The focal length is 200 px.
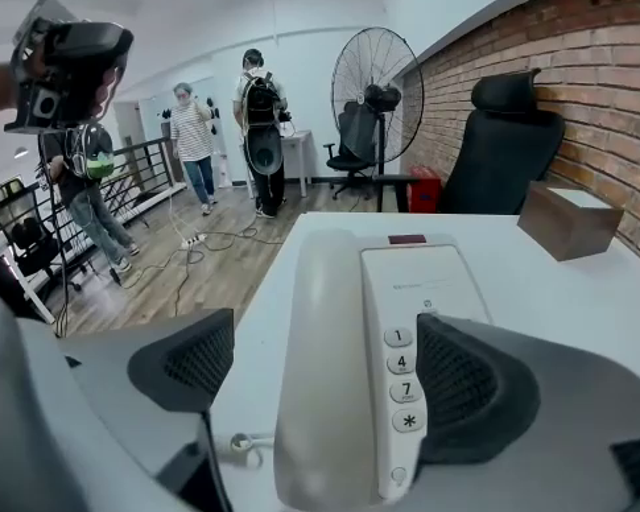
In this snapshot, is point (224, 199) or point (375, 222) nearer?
point (375, 222)

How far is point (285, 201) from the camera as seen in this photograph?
2412mm

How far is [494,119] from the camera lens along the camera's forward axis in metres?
0.510

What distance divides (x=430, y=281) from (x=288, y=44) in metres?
3.182

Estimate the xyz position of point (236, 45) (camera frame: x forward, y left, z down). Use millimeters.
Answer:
(1741, 1199, -2860)

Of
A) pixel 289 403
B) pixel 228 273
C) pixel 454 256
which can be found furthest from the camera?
pixel 228 273

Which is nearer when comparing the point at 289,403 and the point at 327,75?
the point at 289,403

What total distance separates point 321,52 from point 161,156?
327.2 cm

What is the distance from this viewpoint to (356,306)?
0.133 metres

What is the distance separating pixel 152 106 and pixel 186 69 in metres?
1.056

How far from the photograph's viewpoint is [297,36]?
1.635 meters

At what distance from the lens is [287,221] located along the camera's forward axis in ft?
6.594

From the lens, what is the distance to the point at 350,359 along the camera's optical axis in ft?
0.362

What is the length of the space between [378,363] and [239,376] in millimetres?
129

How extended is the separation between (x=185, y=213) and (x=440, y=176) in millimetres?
2965

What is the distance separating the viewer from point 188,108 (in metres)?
1.572

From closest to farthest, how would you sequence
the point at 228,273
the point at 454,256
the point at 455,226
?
the point at 454,256 → the point at 455,226 → the point at 228,273

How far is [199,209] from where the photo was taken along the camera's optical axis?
8.057 ft

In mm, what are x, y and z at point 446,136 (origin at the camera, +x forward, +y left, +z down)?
(1104, -901, -808)

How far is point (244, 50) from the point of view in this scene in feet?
5.877

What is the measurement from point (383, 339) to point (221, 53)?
3.681 meters

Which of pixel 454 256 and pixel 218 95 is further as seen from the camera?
pixel 218 95

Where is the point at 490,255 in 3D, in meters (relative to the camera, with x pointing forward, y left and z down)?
(0.268, -0.273, 0.009)
